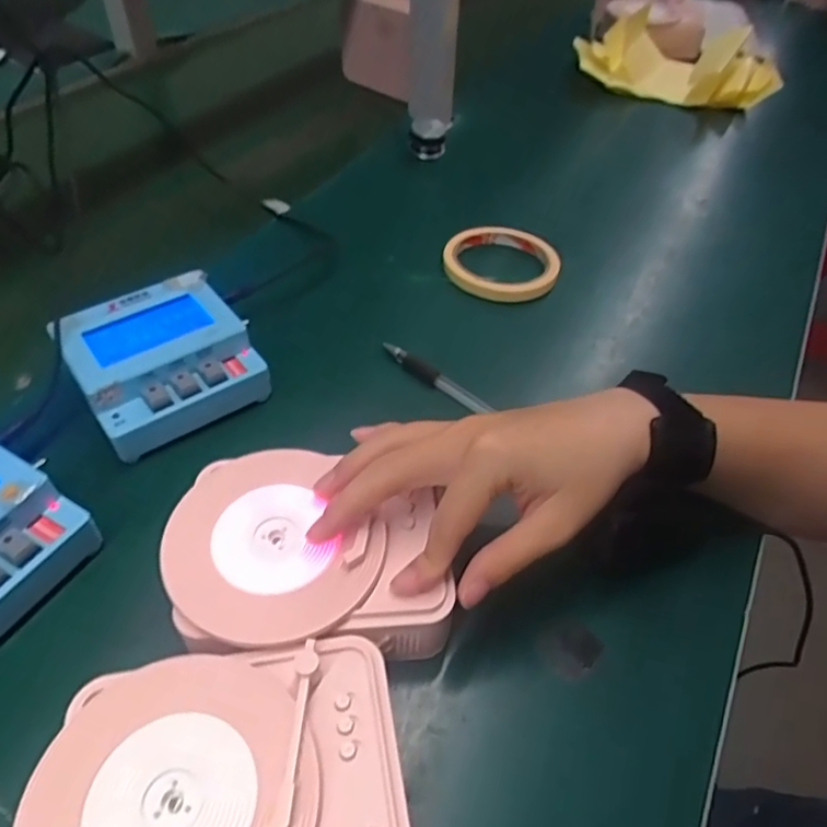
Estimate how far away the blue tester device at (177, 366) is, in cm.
40.1
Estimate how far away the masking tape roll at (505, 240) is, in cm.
52.7
